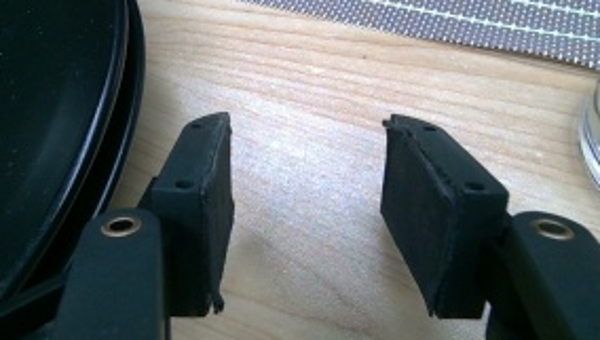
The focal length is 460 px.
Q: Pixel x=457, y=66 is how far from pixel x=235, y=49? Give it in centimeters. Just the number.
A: 7.0
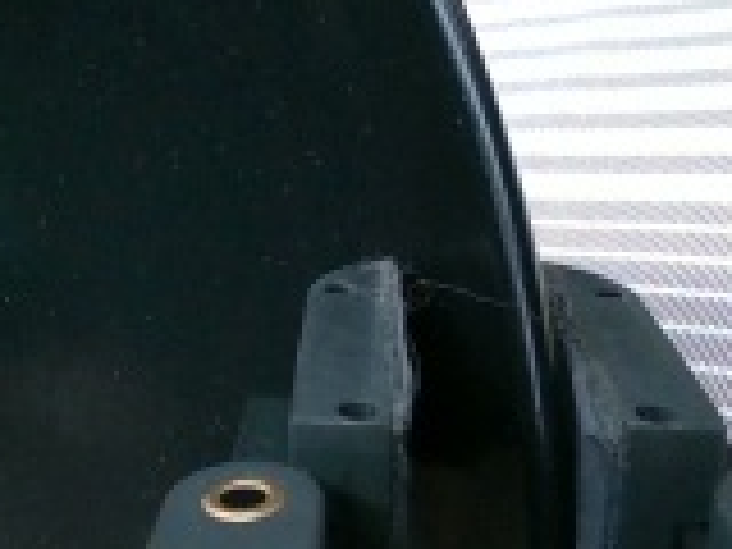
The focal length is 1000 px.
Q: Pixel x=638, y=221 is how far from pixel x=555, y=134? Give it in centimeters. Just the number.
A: 6.4
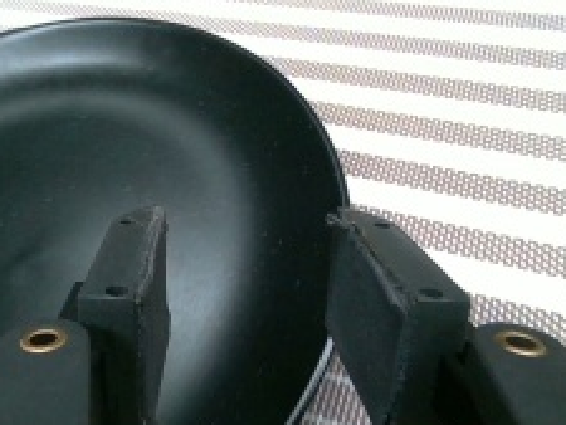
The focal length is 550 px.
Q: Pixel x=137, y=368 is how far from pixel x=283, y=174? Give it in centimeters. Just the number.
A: 10.7
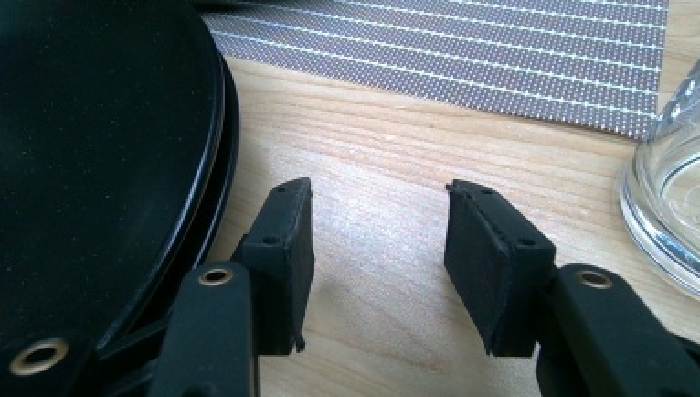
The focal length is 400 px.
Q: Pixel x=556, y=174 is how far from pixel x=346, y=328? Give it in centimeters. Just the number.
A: 8.1
